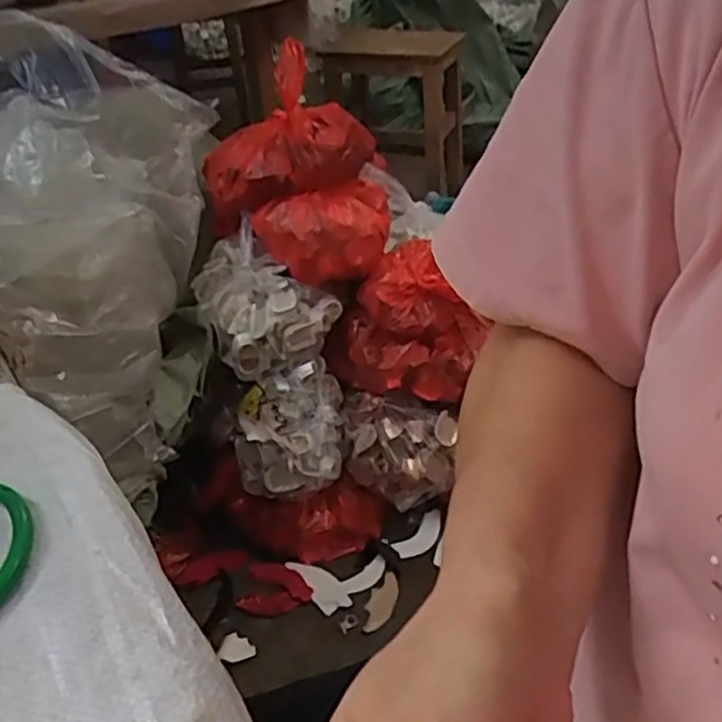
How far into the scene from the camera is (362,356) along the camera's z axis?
1.195 meters

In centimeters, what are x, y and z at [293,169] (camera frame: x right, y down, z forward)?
(-10.4, -29.3, 110.0)

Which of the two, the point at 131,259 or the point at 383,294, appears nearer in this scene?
the point at 131,259

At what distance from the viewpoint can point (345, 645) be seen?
3.500 ft

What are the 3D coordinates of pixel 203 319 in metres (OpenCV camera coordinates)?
(-0.249, -0.066, 1.139)

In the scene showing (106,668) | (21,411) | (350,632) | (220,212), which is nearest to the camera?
(106,668)

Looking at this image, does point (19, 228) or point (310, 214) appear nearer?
point (19, 228)

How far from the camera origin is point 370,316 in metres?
1.153

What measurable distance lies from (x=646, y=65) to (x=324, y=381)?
0.975 metres

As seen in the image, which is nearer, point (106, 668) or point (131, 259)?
point (106, 668)

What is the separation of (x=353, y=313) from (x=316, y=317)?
0.252 feet

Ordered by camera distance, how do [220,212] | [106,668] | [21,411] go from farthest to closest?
[220,212]
[21,411]
[106,668]

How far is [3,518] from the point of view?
14.15 inches

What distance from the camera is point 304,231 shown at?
109.9cm

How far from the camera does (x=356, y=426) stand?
1163 millimetres

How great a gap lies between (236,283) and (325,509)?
1.288 ft

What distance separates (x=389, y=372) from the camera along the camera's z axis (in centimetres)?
113.7

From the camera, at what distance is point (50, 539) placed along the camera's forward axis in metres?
0.347

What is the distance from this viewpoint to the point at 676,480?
8.82 inches

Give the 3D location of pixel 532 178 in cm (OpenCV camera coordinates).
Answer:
(6.7, -7.1, 28.1)

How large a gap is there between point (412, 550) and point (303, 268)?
0.504 metres

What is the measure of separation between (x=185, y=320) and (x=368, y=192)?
363mm

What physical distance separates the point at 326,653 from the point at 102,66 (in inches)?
36.12
